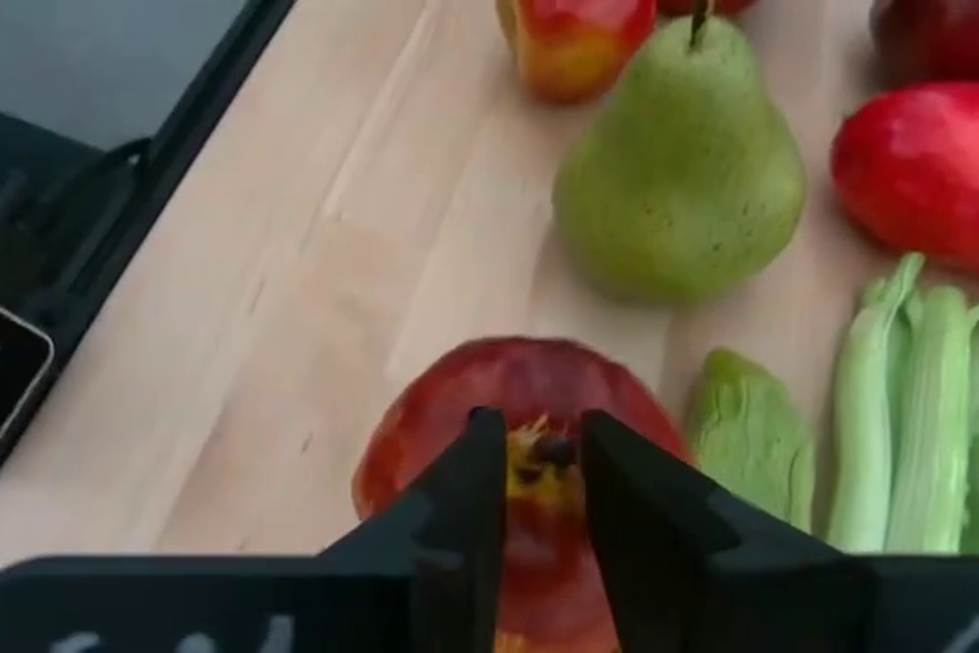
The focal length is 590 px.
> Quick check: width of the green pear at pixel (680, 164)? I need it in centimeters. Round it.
About 7 cm
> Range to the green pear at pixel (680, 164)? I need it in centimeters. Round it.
About 15 cm
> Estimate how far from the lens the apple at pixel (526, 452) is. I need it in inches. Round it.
About 4 in
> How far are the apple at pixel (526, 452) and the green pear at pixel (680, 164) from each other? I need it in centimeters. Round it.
About 9 cm
